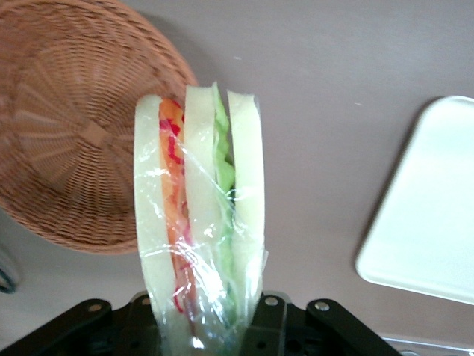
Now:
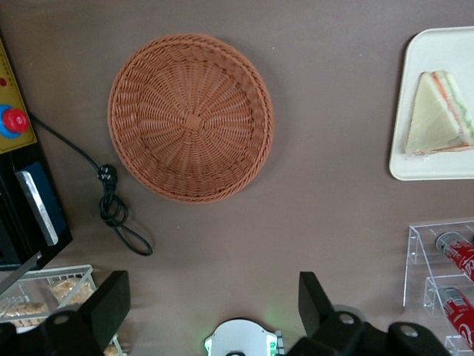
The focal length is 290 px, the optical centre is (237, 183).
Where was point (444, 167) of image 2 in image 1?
[426, 278]
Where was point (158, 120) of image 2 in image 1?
[44, 116]
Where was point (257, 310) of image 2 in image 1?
out of view
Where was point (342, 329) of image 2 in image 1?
on the gripper
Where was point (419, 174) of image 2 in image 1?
[393, 279]
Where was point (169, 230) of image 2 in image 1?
[44, 267]
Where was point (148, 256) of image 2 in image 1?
[11, 292]
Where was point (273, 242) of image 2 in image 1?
hidden
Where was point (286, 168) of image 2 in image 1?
hidden
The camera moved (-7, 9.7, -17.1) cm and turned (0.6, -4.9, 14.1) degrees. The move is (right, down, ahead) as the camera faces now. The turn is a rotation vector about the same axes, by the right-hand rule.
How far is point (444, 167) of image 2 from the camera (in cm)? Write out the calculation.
Match in image 1: (426, 278)
Lens distortion: small
Without the rotation = (426, 278) rotated by (-0.6, 4.9, -14.1) degrees = (484, 232)
Shift in y = 232 - 167 = 65 px
Pixels from centre = 232 - 183 = 49 px
Depth = (focal length * move down - pixels from centre * move ahead) / shift = (290 * 9.7 - 49 * (-17.1)) / 65 = (2813 - (-837.9)) / 65 = 3650.9 / 65 = 56.2 cm
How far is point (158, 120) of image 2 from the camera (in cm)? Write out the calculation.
Match in image 1: (44, 116)
Lens distortion: small
Without the rotation = (44, 116) rotated by (-0.6, 4.9, -14.1) degrees = (69, 166)
Shift in x = 69 - 158 = -89 px
Pixels from centre = 69 - 237 = -168 px
Depth = (focal length * move right - pixels from centre * move ahead) / shift = (290 * (-7) - (-168) * (-17.1)) / (-89) = (-2030 - 2872.8) / (-89) = -4902.8 / (-89) = 55.1 cm
